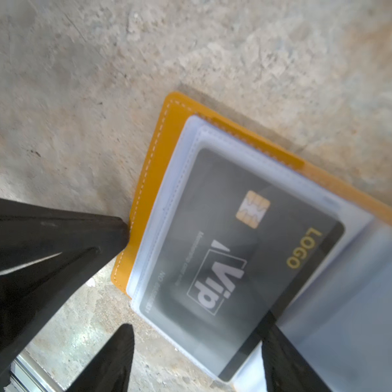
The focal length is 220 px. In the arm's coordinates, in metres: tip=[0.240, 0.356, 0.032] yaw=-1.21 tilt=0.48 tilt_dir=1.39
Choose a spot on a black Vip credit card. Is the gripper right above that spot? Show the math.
Black Vip credit card: pixel (231, 258)
Spot straight below the gripper: (203, 321)
Offset right in the picture ≈ 0.012 m
Offset up in the picture ≈ 0.033 m
Picture right, in the arm's axes = (cos(yaw), sin(yaw)) = (cos(-1.21), sin(-1.21)) = (0.353, -0.936)
Picture up, in the arm's axes = (-sin(yaw), cos(yaw)) = (0.936, 0.353)
Move = offset right × picture right + offset up × picture up = 0.012 × (0.353, -0.936) + 0.033 × (0.936, 0.353) = (0.035, 0.000) m
Goal = tip + move = (0.240, 0.356) + (0.035, 0.000) = (0.275, 0.356) m
Length of the move = √(0.035² + 0.000²) = 0.035 m
Lined up (within 0.02 m)? 0.035 ≥ 0.02, so no
